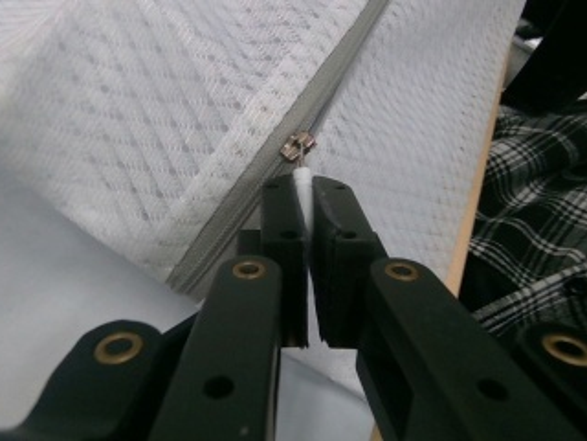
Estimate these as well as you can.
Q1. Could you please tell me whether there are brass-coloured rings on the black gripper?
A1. Yes, there are brass-coloured rings on the black gripper.

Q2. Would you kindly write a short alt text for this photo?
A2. A black robotic gripper holds a white pull attached to a zipper on white textured fabric.

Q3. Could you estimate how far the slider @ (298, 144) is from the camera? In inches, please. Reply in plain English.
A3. The depth is 5.7 inches.

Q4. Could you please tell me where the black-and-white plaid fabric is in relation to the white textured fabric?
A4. The plaid fabric is to the right of the white textured fabric.

